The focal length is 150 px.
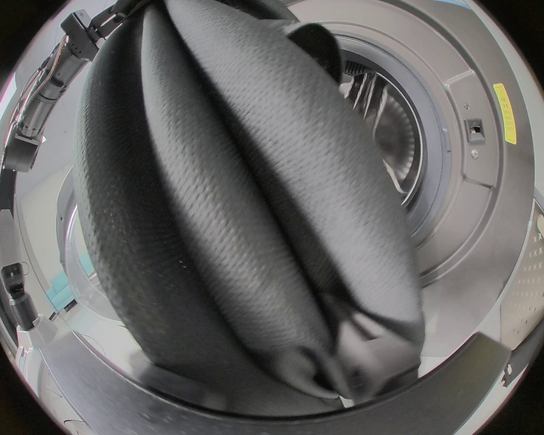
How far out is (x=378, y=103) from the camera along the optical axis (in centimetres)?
26.9

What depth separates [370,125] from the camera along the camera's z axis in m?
0.302

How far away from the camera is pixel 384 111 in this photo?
270 mm

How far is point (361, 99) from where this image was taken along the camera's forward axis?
0.945 feet

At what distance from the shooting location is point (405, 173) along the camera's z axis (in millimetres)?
294
